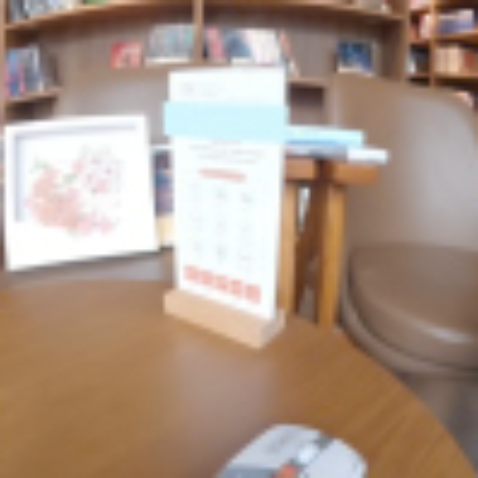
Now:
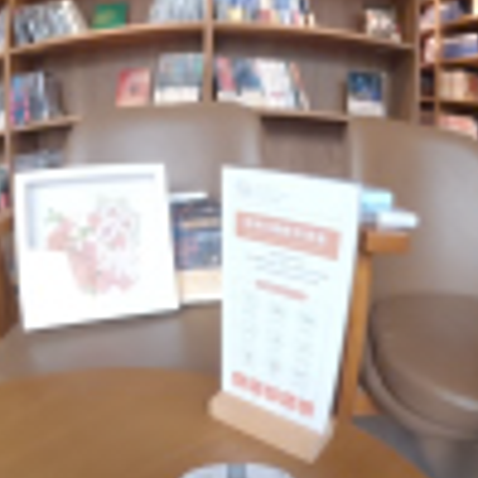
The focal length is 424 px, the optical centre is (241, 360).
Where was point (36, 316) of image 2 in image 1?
[20, 257]
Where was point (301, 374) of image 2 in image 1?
[246, 257]
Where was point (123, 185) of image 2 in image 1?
[106, 135]
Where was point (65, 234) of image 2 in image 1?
[49, 180]
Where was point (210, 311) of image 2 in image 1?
hidden
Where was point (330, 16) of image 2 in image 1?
out of view
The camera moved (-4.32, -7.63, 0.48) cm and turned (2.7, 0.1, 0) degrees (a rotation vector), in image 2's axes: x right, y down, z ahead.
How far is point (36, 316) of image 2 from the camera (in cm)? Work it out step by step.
Match in image 1: (20, 257)
Lens distortion: too large to triangulate
Depth by eye ≈ 67.7 cm
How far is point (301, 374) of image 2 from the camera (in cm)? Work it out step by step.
Match in image 1: (246, 257)
Lens distortion: small
With the camera's turn undone = (246, 257) rotated by (-2.7, -0.1, 0) degrees = (245, 278)
Shift in y = 278 − 374 = -96 px
Pixels from centre = 278 − 360 = -82 px
Depth = (focal length × move down − pixels from centre × move ahead) / shift = (424 × (-7.63) − (-82) × 0.48) / (-96) = (-3235.12 − (-39.36)) / (-96) = -3195.76 / (-96) = 33.3 cm
